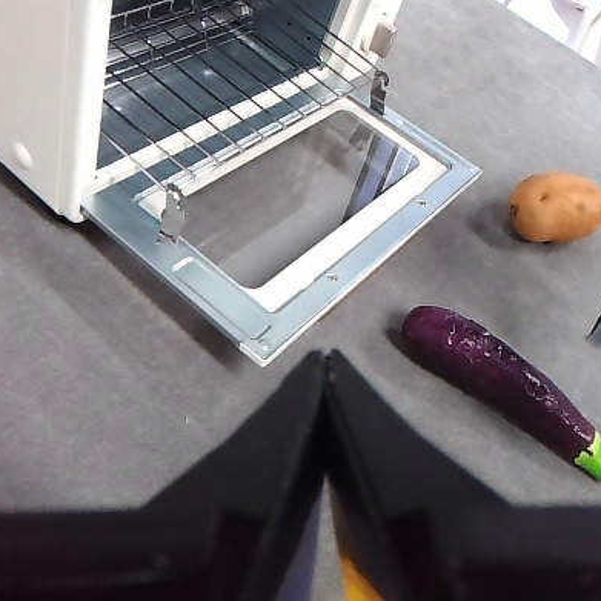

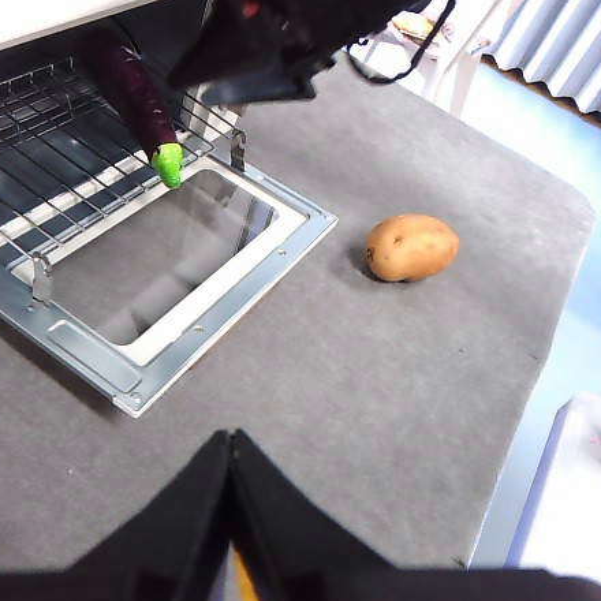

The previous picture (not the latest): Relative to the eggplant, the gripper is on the left.
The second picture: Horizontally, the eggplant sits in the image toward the left.
